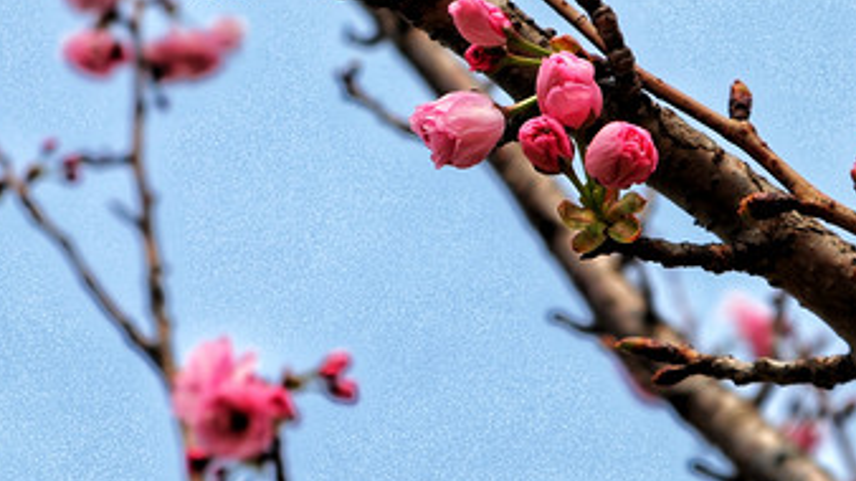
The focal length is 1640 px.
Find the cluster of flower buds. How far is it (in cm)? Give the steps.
Pixel: (548, 130)
Endpoints: (449, 11), (639, 211)
Size in the image = √((639 - 449)² + (211 - 11)²) = 276 px
Actual size ≈ 8.0 cm
Distance = focal length × actual size / size in the image = 1640 × 8.0 / 276 = 47.5 cm
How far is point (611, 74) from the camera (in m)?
0.48
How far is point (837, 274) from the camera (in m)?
0.48
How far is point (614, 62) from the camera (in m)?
0.47
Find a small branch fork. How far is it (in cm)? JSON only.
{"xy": [740, 368], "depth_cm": 48.5}
